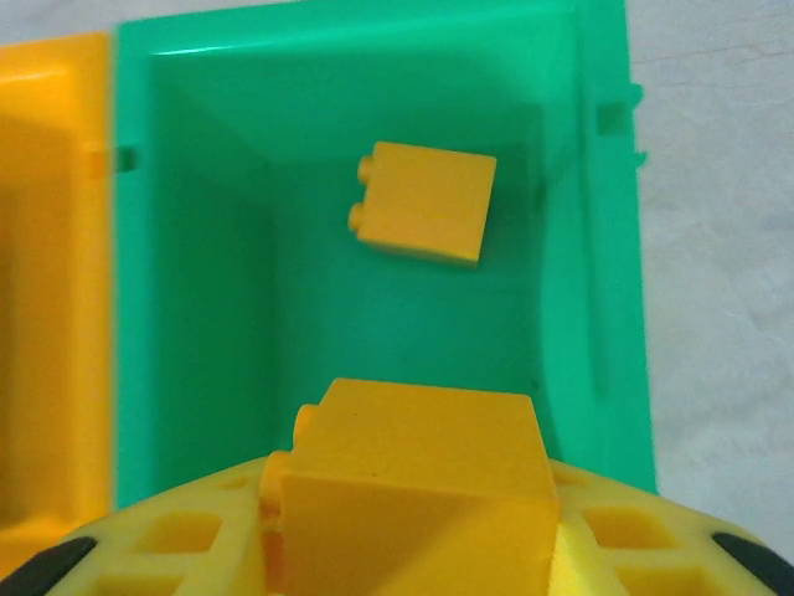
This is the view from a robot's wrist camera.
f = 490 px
From the camera, how far is the green bin at pixel (252, 111)?
about 145 millimeters

Give the depth of the yellow lego at pixel (423, 207) relative to the camera.
about 151 millimeters

How wide is the yellow lego at pixel (423, 207) from the gripper's point of view?
about 38 millimeters

